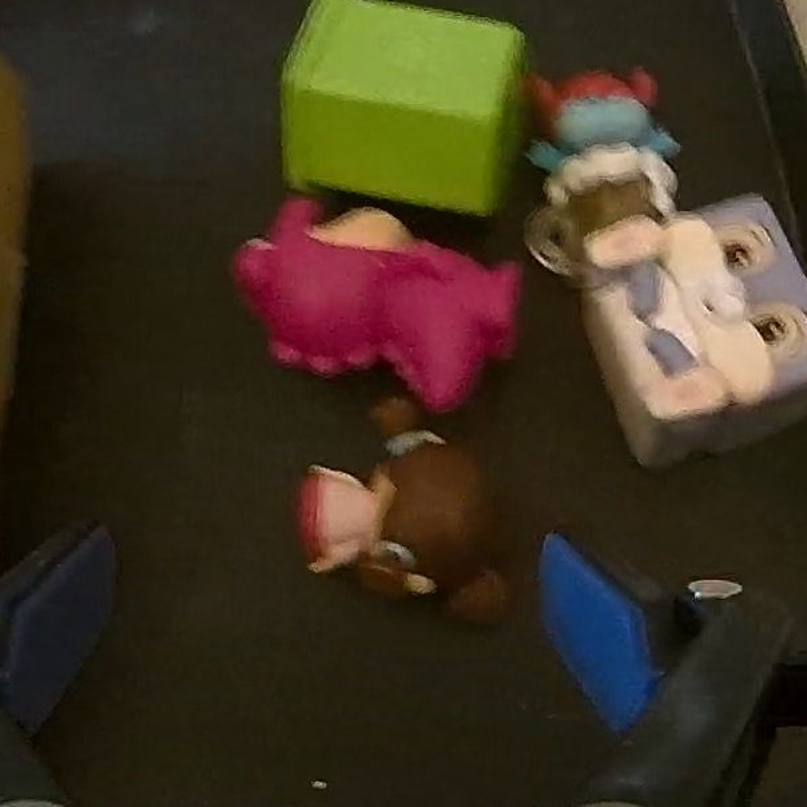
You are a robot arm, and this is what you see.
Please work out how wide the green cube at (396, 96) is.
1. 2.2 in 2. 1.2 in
1
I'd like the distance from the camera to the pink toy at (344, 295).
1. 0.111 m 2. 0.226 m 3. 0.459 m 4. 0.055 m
2
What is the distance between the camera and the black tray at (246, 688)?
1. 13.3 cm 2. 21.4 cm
2
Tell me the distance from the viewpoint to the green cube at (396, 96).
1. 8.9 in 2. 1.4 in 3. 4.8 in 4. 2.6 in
1
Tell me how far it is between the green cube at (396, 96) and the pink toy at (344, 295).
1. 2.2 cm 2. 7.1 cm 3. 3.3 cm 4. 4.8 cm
4
